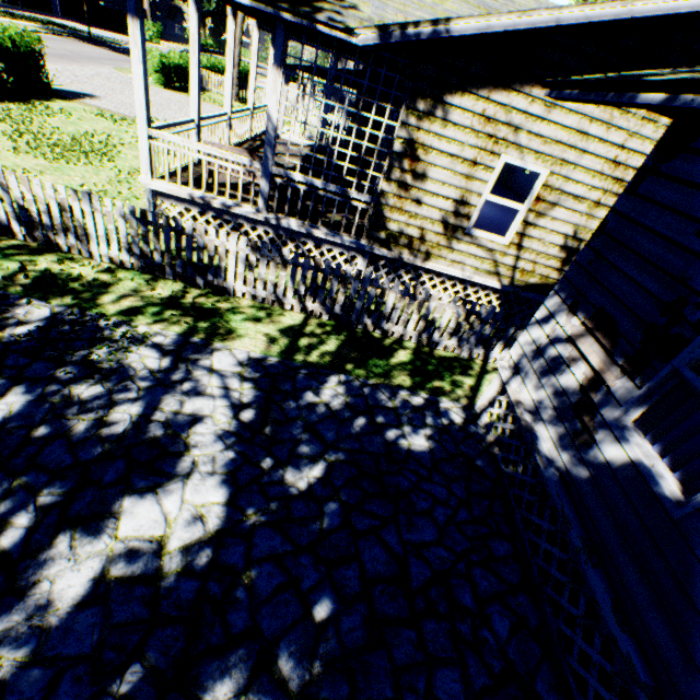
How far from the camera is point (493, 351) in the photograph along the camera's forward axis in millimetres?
7359

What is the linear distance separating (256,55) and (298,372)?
12.4m

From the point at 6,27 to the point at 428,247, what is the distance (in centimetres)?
1796

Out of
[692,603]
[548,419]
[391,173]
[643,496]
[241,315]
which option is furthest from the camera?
[391,173]

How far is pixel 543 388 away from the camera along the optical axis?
4.67 meters

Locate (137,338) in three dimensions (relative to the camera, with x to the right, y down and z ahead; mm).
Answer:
(-3262, -176, 5367)

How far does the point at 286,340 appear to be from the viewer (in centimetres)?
637

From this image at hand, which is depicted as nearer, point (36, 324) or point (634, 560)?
point (634, 560)

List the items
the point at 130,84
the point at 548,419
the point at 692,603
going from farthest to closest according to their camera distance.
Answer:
1. the point at 130,84
2. the point at 548,419
3. the point at 692,603

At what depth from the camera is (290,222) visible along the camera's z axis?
7.90 m

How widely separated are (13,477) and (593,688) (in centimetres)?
589

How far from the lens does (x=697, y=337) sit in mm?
2945

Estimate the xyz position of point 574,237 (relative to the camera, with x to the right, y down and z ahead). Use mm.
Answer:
(4982, -2485, 7758)

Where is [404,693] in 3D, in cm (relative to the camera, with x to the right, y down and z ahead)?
(47, 300, 305)

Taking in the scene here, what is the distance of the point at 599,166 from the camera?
690 cm

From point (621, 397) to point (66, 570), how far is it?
5.44m

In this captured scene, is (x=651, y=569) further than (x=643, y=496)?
No

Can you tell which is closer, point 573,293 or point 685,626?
point 685,626

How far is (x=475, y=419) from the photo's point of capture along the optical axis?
6.07 metres

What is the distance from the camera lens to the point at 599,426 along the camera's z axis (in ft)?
12.1

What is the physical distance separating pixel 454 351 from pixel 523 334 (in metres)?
2.09

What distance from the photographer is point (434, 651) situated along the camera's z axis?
335cm

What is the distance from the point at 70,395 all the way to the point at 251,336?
2.65 metres
